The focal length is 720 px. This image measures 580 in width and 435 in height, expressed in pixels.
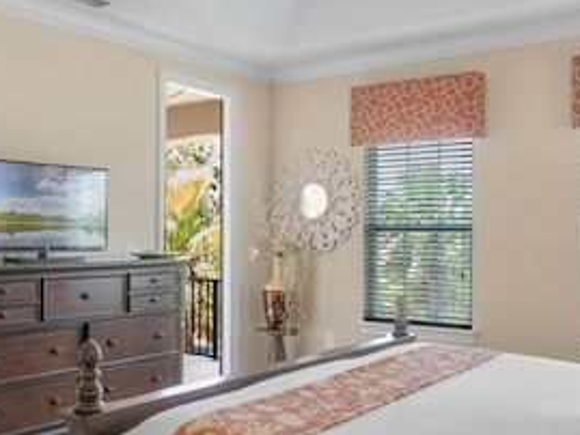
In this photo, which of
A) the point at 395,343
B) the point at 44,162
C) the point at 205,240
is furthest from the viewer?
the point at 205,240

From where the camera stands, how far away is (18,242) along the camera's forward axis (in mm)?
3998

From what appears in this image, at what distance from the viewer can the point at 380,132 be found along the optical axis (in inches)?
212

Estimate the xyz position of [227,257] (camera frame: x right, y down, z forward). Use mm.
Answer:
(-505, 314, 5676)

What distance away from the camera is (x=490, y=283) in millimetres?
4963

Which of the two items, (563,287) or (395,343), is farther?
(563,287)

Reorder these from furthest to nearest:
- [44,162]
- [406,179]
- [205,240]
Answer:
1. [205,240]
2. [406,179]
3. [44,162]

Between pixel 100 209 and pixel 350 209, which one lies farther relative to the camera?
pixel 350 209

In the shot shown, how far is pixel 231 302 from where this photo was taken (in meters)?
5.65

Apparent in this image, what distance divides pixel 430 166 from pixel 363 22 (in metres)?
1.15

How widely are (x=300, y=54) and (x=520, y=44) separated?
1582mm

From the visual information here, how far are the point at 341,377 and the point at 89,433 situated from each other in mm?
968

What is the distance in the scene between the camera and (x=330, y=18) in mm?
5048

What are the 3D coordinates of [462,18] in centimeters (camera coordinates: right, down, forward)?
(108, -126, 460)

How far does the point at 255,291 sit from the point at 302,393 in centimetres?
352

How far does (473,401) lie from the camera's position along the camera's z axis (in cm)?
233

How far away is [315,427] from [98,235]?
285 centimetres

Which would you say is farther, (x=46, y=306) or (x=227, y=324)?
(x=227, y=324)

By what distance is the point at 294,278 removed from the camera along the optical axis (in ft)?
19.0

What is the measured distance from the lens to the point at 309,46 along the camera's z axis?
526 centimetres

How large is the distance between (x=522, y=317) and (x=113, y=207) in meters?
2.80

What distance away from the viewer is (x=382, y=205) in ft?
18.1

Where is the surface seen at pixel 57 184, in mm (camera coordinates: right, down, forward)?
(-1400, -201, 4222)
